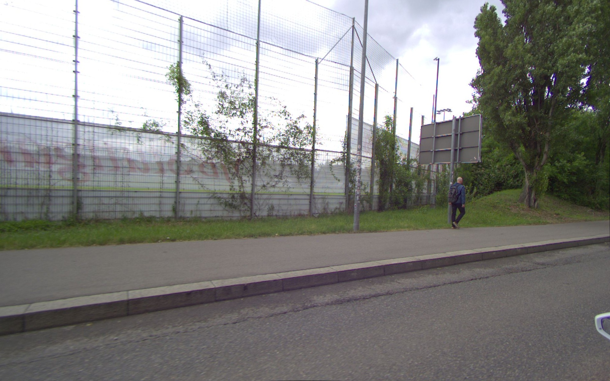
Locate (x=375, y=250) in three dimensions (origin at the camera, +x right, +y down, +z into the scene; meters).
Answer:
(1.46, 1.18, 6.70)

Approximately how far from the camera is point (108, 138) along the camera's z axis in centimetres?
864

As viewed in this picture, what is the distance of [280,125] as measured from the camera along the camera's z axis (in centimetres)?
1161

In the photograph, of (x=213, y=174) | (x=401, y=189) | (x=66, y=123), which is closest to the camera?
(x=66, y=123)

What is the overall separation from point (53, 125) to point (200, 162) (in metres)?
3.74

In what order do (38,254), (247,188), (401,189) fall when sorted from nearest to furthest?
(38,254), (247,188), (401,189)

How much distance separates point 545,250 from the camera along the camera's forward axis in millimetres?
8405

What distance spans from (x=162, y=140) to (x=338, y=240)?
19.7ft

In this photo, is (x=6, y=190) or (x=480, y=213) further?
(x=480, y=213)

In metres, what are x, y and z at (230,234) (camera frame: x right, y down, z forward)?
(-1.87, 0.97, 7.65)

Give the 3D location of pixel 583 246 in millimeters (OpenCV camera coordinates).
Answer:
(8131, 1511, 9204)

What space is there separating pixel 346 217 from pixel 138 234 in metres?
7.00

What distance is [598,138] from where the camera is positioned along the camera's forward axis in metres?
23.3

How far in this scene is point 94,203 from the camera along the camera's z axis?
8515 millimetres

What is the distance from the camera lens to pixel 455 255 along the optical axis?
666cm

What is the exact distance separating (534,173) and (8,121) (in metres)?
23.4

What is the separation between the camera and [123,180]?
887 centimetres

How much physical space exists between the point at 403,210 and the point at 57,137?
14504 mm

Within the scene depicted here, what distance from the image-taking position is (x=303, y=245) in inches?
266

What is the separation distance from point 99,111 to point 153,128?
1351mm

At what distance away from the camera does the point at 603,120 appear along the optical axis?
74.0ft

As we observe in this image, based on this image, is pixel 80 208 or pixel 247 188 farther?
pixel 247 188
